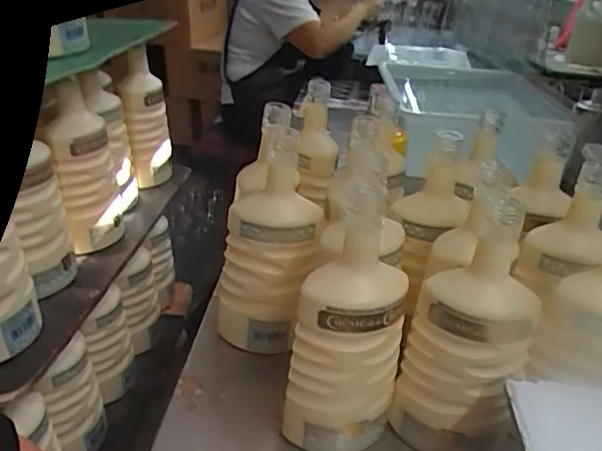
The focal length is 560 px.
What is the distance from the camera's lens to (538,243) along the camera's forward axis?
58.8cm

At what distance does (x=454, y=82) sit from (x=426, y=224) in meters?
0.712

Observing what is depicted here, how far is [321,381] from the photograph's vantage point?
482 mm

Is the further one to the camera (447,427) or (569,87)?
(569,87)

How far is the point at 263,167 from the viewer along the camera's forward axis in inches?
23.29

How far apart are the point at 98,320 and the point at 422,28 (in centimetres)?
98.2

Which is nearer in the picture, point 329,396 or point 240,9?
point 329,396

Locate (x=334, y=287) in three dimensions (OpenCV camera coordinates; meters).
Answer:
(0.026, 0.050, 0.444)

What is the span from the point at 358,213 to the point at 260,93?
41.86 inches

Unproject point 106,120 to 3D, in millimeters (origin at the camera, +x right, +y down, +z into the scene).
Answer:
(-250, -135, 712)

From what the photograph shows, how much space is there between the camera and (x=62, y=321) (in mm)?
620

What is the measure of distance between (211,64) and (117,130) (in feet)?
3.245

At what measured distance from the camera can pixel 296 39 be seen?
123.1cm

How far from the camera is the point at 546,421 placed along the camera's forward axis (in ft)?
1.379

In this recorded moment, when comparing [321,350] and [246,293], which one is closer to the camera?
[321,350]

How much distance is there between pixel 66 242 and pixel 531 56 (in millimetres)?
1021

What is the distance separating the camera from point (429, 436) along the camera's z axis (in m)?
0.521

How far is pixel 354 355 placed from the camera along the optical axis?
46.9 centimetres

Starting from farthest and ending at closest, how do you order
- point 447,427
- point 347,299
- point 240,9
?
1. point 240,9
2. point 447,427
3. point 347,299

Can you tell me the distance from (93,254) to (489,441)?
0.521m

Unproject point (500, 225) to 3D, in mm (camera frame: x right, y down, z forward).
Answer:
(163, 0, 454)

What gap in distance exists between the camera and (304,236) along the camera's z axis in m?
0.560

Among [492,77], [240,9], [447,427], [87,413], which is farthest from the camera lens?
[240,9]
